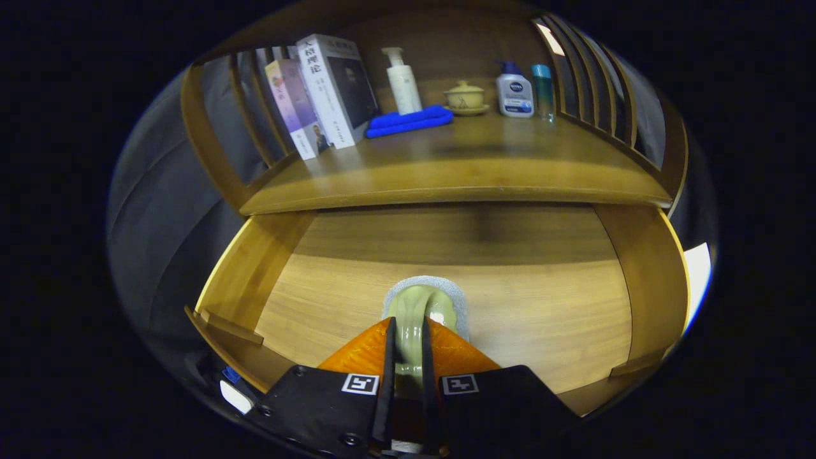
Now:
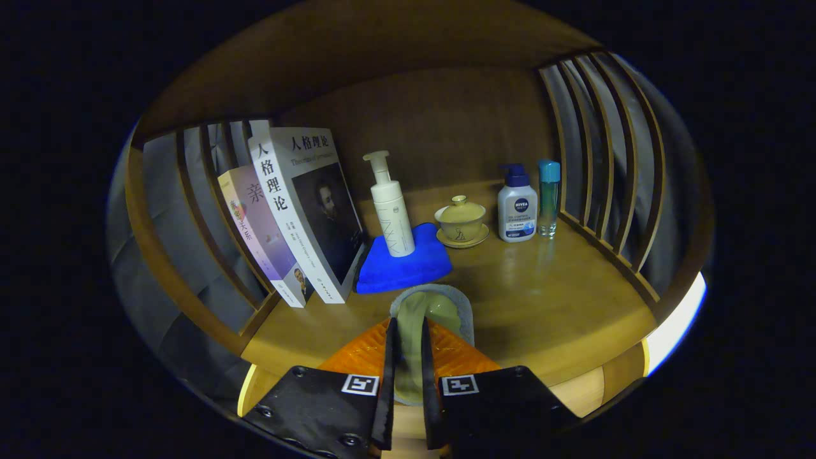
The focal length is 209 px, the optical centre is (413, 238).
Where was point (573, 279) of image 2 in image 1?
[565, 136]
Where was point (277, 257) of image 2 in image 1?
[302, 112]
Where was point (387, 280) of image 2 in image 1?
[395, 125]
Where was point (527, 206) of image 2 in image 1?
[522, 89]
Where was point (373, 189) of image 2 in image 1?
[389, 69]
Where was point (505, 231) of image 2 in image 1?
[504, 105]
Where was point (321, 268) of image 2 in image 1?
[340, 111]
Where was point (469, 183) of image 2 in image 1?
[472, 78]
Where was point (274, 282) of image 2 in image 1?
[294, 133]
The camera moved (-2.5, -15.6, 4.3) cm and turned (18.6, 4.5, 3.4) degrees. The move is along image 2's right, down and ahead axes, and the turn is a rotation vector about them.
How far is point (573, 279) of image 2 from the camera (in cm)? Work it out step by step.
In image 1: (565, 136)
Lens distortion: too large to triangulate
Estimated depth ≈ 20.4 cm
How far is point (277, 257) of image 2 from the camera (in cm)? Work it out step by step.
In image 1: (302, 112)
Lens distortion: too large to triangulate
Estimated depth ≈ 23.1 cm
